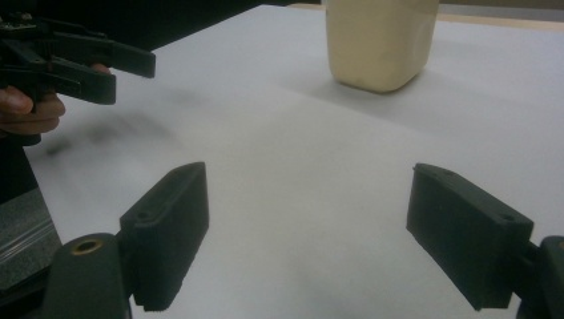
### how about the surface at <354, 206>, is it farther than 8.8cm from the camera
Yes.

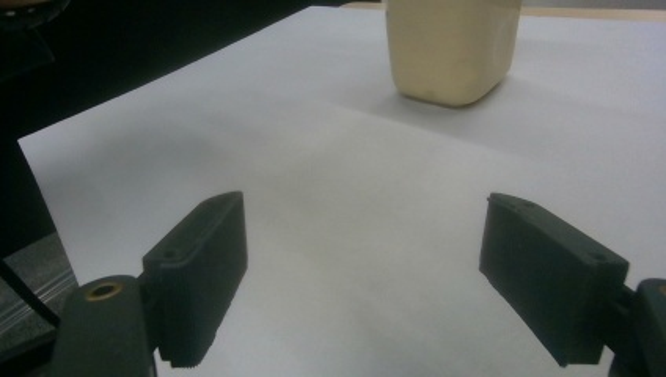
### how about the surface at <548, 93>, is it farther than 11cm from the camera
Yes.

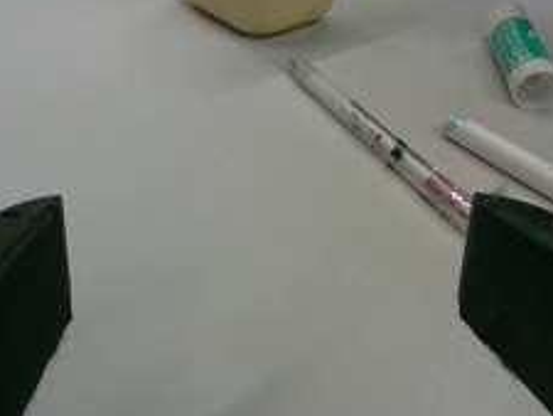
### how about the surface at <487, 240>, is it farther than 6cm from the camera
Yes.

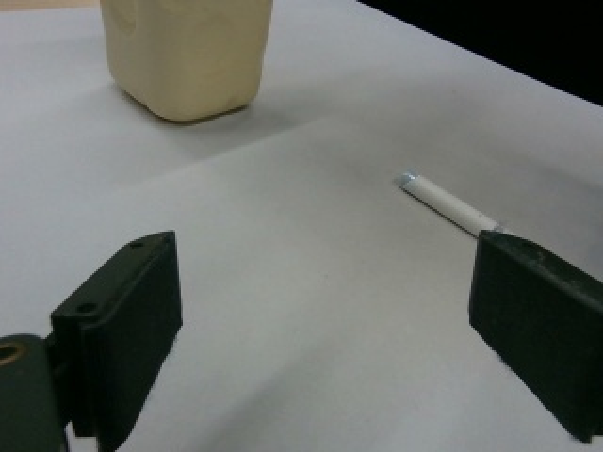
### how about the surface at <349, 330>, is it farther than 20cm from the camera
No.

